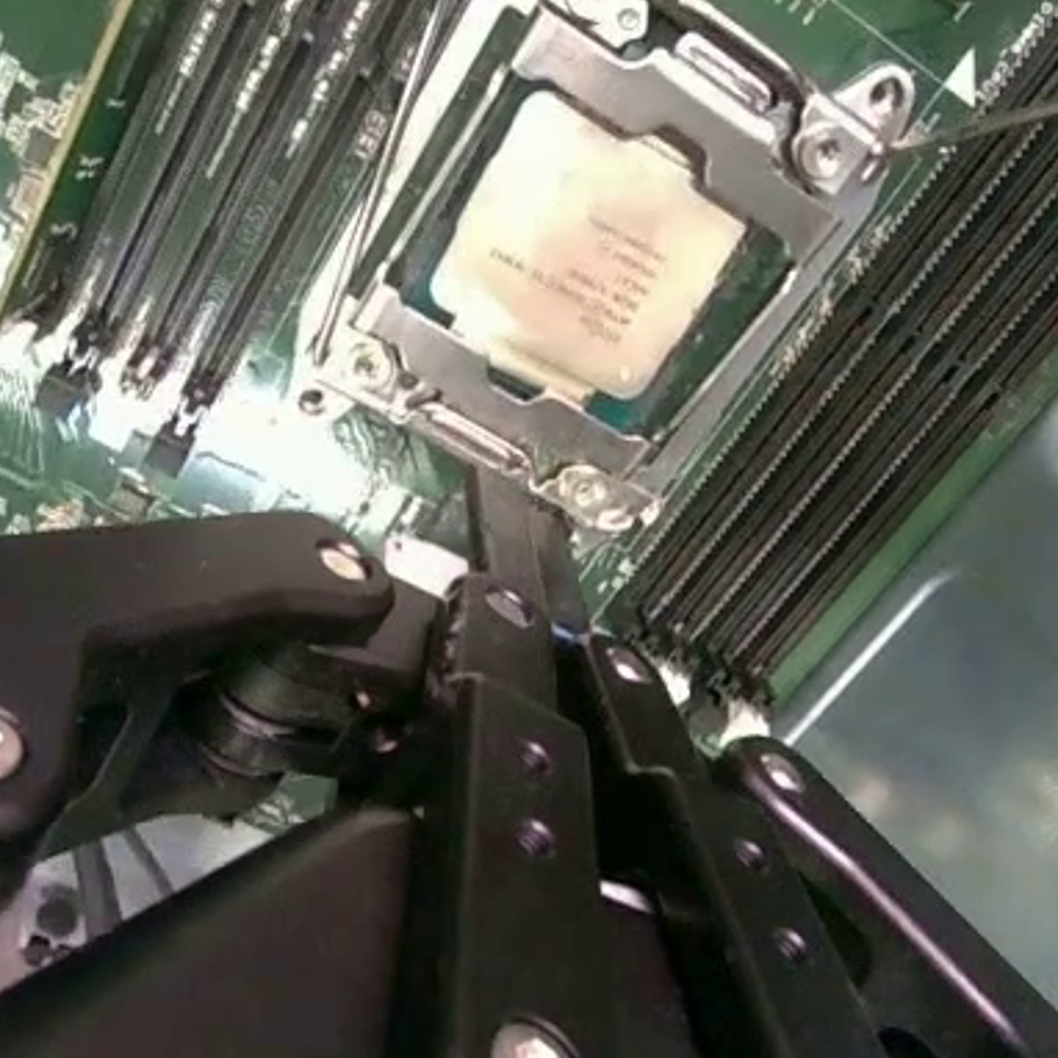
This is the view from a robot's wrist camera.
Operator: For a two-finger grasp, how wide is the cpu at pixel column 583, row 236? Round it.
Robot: 4cm
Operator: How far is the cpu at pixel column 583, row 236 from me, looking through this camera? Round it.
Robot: 18cm
